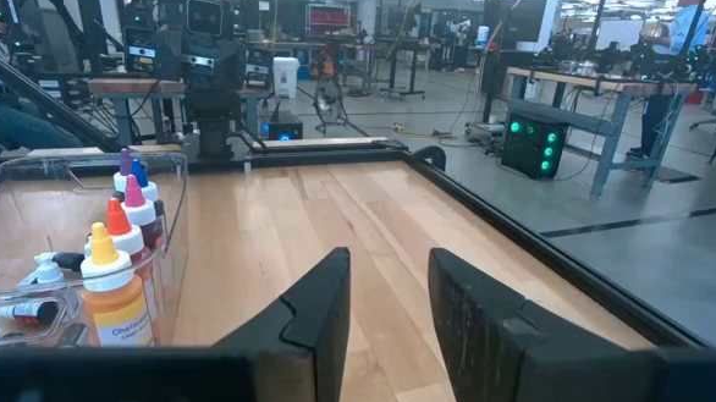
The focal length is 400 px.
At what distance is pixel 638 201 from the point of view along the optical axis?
305.3 cm

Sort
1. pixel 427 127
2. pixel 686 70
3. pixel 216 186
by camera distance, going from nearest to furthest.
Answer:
1. pixel 216 186
2. pixel 686 70
3. pixel 427 127

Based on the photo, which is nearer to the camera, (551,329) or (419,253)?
(551,329)

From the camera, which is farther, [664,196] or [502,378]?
[664,196]

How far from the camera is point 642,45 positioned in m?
2.79

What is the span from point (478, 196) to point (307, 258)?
0.30 meters

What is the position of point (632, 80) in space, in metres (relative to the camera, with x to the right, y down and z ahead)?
(1.835, -0.809, 2.641)

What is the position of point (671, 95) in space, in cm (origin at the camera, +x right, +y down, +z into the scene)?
(246.9, -82.7, 310.7)

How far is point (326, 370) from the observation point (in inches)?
2.55

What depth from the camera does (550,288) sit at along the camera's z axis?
412 millimetres

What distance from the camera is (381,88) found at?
484.0 cm

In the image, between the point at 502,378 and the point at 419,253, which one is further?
the point at 419,253

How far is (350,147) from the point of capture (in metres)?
0.83

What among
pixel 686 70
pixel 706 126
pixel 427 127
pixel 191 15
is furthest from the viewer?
pixel 706 126

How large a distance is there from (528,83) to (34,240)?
158.17 inches

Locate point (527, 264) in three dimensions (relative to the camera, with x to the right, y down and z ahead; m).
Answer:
(0.195, 0.073, 0.457)

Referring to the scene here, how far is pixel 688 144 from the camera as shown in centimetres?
446.9

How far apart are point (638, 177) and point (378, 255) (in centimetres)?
405.8

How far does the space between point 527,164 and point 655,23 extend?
52.51 inches

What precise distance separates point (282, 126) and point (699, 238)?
2.87 m

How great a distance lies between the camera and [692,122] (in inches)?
190.23

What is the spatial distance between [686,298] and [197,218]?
7.456ft

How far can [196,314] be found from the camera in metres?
0.35
